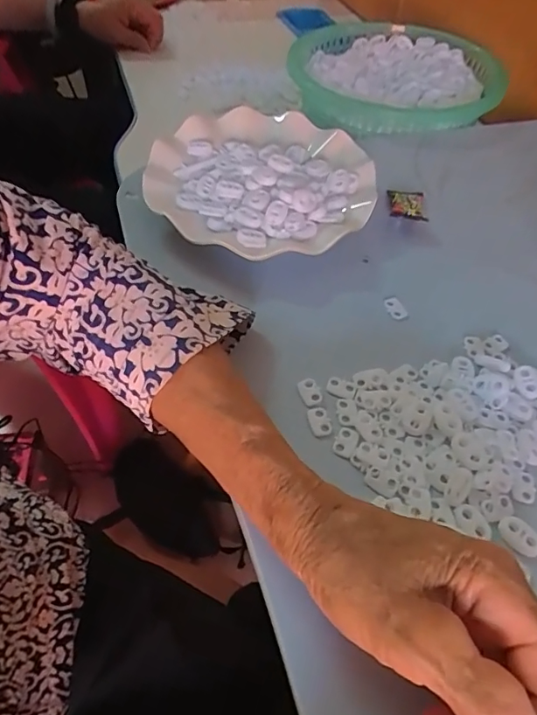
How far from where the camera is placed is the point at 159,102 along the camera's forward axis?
2.539 ft

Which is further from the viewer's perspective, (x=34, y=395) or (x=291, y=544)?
(x=34, y=395)

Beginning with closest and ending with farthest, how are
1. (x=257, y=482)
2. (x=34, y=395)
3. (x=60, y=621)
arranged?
(x=257, y=482), (x=60, y=621), (x=34, y=395)

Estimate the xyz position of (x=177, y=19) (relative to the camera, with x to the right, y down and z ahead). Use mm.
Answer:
(-168, -626, 912)

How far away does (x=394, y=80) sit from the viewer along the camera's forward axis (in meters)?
0.620

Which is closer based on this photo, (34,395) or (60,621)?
(60,621)

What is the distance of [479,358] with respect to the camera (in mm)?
331

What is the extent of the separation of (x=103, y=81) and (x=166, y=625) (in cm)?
82.3

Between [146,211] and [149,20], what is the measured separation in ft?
1.904

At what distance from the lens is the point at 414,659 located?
0.166 meters

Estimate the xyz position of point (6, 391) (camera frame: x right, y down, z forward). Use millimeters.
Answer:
(-648, 83, 1217)

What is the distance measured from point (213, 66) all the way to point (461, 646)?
0.836 meters

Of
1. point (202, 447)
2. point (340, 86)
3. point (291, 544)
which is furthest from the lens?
point (340, 86)

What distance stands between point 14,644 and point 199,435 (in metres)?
0.200

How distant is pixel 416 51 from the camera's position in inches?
25.56

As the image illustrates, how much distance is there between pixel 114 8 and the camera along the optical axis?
0.766 metres

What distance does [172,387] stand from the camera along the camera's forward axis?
259 millimetres

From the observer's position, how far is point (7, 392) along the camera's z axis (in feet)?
4.002

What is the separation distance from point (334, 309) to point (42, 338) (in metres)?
0.196

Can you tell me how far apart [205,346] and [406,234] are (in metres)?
0.222

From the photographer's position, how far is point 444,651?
0.536 ft

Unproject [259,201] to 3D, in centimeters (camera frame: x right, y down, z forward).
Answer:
(-0.7, -12.2, 38.3)

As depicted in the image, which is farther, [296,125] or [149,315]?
[296,125]
